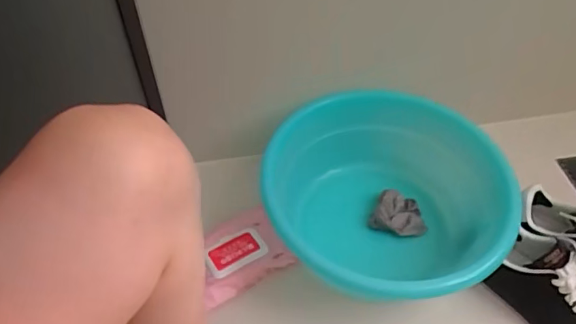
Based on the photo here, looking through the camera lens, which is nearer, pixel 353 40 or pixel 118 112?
pixel 118 112

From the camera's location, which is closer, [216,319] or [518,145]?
[216,319]

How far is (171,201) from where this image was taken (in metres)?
0.316

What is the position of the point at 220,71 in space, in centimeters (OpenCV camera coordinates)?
(-12.3, -16.4, 84.5)

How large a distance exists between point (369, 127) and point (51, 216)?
61.5 cm

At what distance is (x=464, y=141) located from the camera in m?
0.757

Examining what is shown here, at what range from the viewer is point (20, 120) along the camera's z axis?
62.5 cm

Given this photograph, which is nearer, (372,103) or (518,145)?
(372,103)

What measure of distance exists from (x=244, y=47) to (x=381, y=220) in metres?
0.360

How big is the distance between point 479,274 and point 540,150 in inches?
19.59

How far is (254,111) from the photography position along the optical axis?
965 mm

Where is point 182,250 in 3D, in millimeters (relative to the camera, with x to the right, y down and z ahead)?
(-78, 65, 345)

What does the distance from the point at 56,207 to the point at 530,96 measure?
1204 millimetres

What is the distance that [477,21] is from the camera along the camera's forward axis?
0.861 meters

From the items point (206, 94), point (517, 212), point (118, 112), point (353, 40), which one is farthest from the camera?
point (206, 94)

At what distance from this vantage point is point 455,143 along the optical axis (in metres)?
0.769

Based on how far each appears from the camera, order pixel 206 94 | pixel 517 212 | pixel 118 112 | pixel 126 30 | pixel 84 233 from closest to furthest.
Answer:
1. pixel 84 233
2. pixel 118 112
3. pixel 126 30
4. pixel 517 212
5. pixel 206 94

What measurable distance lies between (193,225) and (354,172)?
0.558m

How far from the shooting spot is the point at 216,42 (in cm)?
73.5

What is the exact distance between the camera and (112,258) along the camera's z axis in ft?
0.995

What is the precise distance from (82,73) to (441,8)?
0.540 meters

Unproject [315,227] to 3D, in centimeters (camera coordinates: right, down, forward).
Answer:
(4.6, 11.0, 78.5)

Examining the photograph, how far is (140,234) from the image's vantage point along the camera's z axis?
0.307 metres
